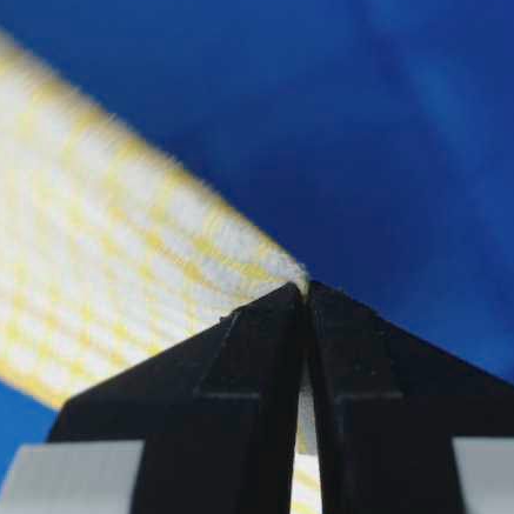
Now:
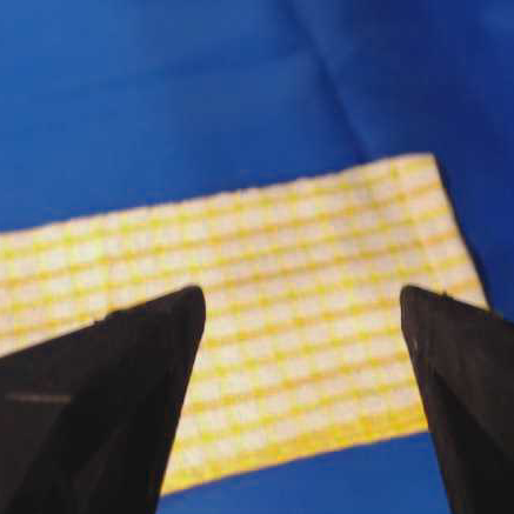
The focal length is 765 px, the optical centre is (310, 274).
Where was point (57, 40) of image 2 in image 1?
out of view
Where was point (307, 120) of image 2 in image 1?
out of view
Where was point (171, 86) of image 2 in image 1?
out of view
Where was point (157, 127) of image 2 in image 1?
out of view
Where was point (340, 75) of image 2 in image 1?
out of view
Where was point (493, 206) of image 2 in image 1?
out of view
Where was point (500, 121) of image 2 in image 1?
out of view
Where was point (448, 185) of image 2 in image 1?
out of view
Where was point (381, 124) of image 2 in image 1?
out of view
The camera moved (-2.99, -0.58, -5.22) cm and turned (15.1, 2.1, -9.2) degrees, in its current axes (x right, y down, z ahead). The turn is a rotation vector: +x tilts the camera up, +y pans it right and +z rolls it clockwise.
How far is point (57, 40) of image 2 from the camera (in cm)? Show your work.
Match in image 1: out of view, so can't triangulate
Depth by eye ≈ 42.8 cm
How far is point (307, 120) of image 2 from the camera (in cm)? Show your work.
Match in image 1: out of view, so can't triangulate
Depth by eye ≈ 41.1 cm
